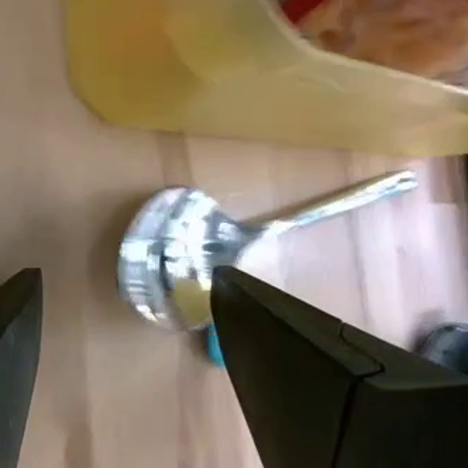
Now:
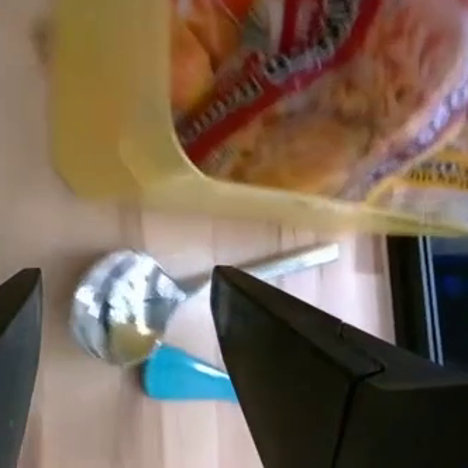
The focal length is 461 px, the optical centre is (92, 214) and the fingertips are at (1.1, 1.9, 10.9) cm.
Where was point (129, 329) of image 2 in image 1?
[190, 284]
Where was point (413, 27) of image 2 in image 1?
out of view
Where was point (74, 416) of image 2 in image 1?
[131, 394]
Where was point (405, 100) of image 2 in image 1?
out of view
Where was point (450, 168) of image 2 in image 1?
out of view
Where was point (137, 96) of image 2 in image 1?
out of view
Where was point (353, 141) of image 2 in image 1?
out of view
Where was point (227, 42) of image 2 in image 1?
out of view
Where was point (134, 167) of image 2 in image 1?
[193, 56]
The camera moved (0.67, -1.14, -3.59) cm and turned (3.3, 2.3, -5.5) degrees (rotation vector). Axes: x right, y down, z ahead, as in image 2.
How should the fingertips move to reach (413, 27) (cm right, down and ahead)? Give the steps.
In image 1: out of view, so can't triangulate
Depth by eye ≈ 11.8 cm
Right of the camera ≈ 8.4 cm
Down from the camera ≈ -4.8 cm
From the fingertips = (right, down, depth) - fingertips = (8.4, -4.8, 11.8) - (1.1, 1.9, 10.9) = (7.3, -6.7, 0.9) cm
Between the fingers? no
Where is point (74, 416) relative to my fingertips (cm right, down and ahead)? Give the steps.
In image 1: (131, 394)
Lens distortion: small
With the camera's turn undone = (131, 394) rotated by (-3.3, -2.3, 5.5) degrees = (94, 427)
Parallax in x = 94 - 74 = 20 px
Pixels from centre = 94 - 92 = 2 px
Depth = (focal length × move right - pixels from centre × move ahead) / parallax = (461 × 0.67 - 2 × (-3.59)) / 20 = (308.87 - (-7.18)) / 20 = 316.05 / 20 = 15.8 cm
Right of the camera = (x - centre x) × depth / focal length = (74 - 92) × 15.8 / 461 = -0.6 cm
Down from the camera = (y - centre y) × depth / focal length = (416 - 214) × 15.8 / 461 = 6.9 cm
From the fingertips = (right, down, depth) - fingertips = (-0.6, 6.9, 15.8) - (1.1, 1.9, 10.9) = (-1.7, 5.0, 4.9) cm
Between the fingers? no
